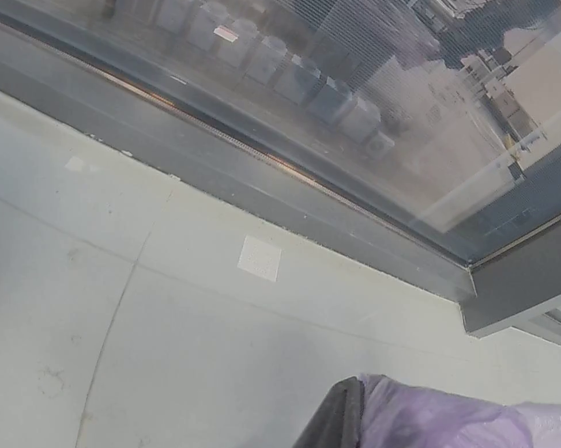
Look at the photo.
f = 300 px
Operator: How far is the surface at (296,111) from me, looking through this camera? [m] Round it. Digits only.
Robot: 0.43
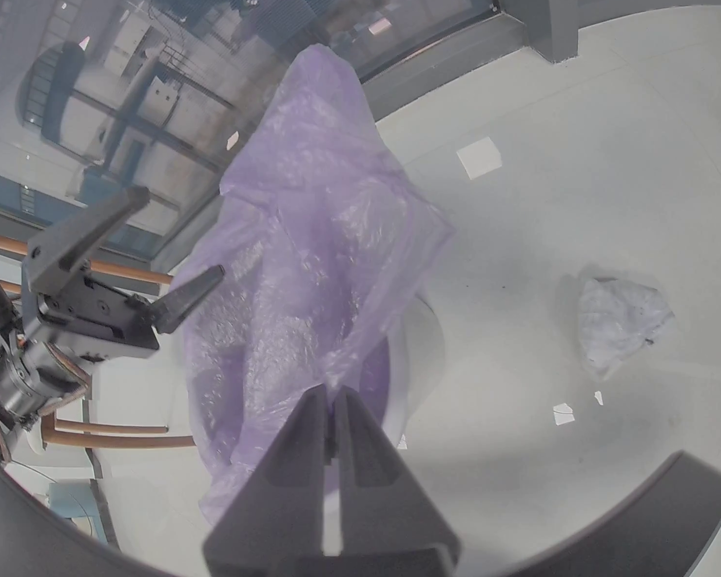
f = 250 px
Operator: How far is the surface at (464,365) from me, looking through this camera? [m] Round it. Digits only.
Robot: 0.32
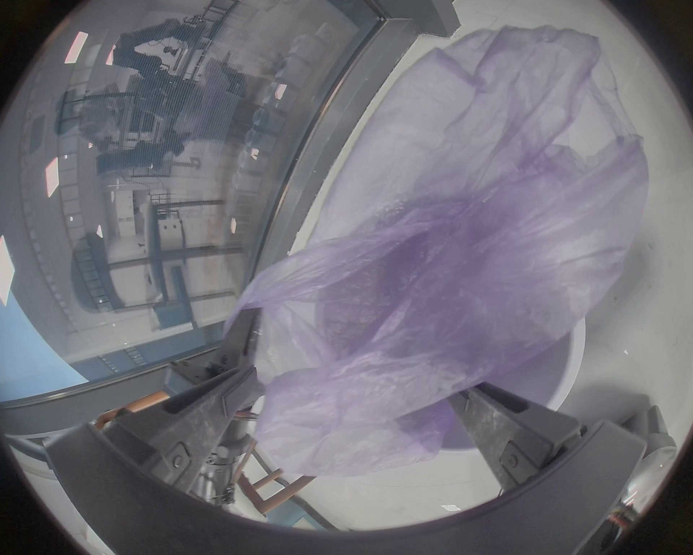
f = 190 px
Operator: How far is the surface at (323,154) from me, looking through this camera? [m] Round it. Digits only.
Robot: 0.40
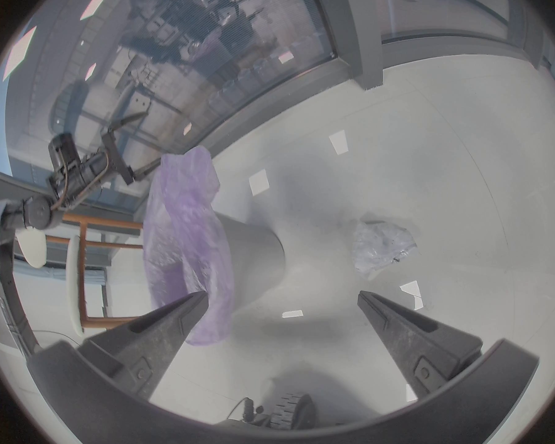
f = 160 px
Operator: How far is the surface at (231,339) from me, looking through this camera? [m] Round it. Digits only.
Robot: 0.43
